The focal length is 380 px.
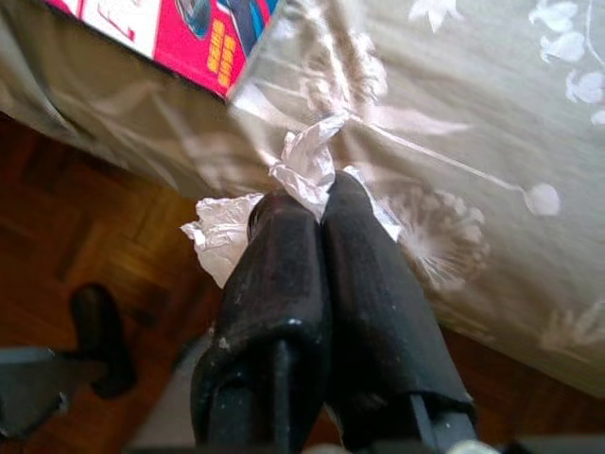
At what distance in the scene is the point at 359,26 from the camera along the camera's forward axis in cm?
24.3

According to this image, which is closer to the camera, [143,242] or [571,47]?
[571,47]

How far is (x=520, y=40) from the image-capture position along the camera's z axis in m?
0.248

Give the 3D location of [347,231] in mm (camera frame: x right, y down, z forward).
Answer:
(8, 1, 64)

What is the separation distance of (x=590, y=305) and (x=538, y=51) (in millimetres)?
181

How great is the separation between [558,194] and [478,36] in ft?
0.396

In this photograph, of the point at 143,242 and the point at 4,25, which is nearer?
the point at 4,25

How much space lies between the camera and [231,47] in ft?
0.769

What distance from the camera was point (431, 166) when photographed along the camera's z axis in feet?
0.827

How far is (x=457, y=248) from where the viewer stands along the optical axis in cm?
26.4

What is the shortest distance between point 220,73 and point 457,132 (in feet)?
0.527

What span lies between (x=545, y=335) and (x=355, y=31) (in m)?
0.257

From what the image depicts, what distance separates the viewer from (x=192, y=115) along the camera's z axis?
0.257 metres

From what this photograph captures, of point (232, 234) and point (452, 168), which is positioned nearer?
point (232, 234)

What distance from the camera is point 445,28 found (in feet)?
0.803

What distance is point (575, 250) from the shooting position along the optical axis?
0.259 meters

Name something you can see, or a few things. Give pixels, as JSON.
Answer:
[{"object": "crumpled white tissue", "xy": [304, 170]}]

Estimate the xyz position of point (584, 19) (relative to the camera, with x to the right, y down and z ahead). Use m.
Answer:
(0.193, -0.139, 0.250)
